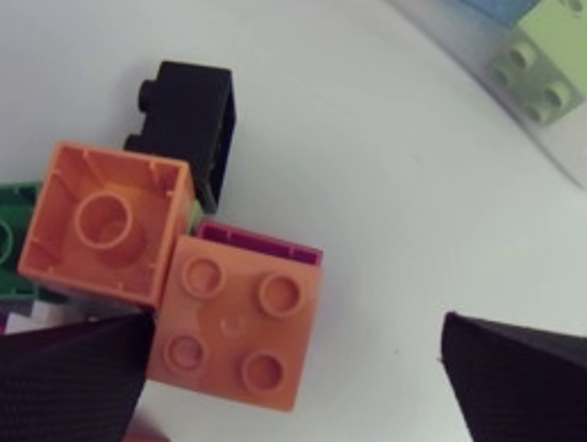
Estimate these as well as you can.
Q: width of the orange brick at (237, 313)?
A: approx. 3.1 cm
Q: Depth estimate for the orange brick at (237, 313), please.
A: approx. 10.2 cm
